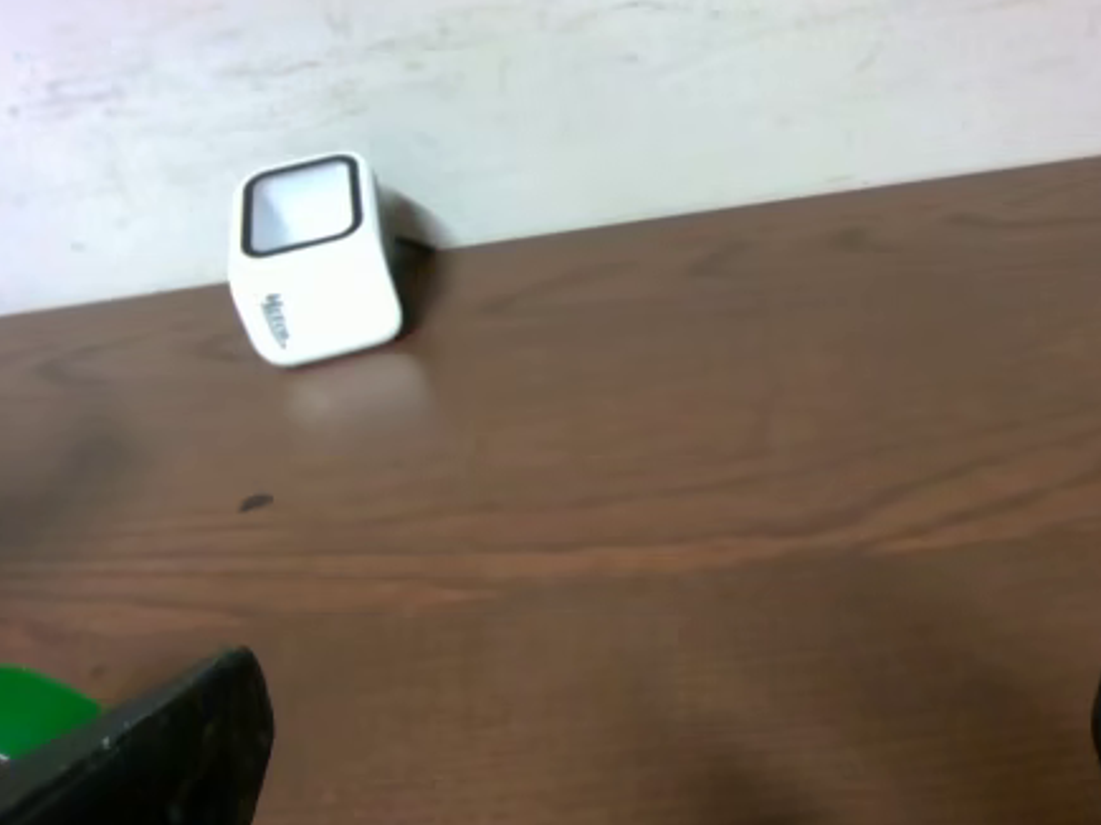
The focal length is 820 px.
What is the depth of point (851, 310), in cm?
44.5
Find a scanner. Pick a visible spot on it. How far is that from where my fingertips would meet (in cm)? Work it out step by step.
Where the fingertips would meet: at (669, 723), depth ≈ 9.5 cm
Scanner: at (322, 256), depth ≈ 46.0 cm
Forward = object depth - fingertip depth = 46.0 - 9.5 = 36.5 cm
Right of the fingertips ≈ -19.6 cm
Down from the fingertips ≈ -12.8 cm
Distance = sqrt(forward^2 + right^2 + down^2) = sqrt(36.5^2 + (-19.6)^2 + (-12.8)^2) = 43.4 cm
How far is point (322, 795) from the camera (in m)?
0.257
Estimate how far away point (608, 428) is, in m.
0.391
